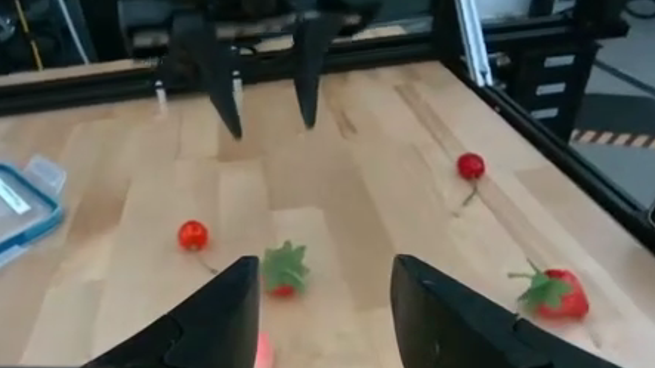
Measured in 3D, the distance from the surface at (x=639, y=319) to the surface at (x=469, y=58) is 0.423 m.
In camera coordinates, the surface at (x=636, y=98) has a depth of 2.522 m.
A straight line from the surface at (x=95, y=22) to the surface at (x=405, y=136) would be 0.720 m long.
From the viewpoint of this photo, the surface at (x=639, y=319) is 0.329 m away.
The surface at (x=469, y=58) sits 0.665 m from the camera.
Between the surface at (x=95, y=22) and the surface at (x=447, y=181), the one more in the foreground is the surface at (x=447, y=181).
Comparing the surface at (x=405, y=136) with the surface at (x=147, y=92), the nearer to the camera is the surface at (x=405, y=136).
